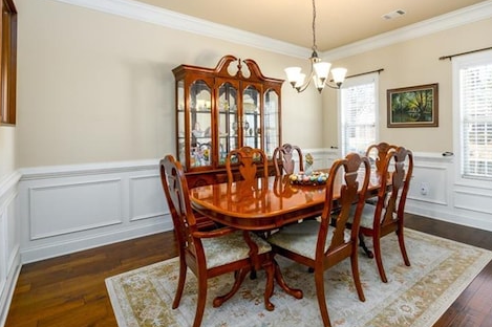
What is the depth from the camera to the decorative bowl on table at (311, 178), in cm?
254.1
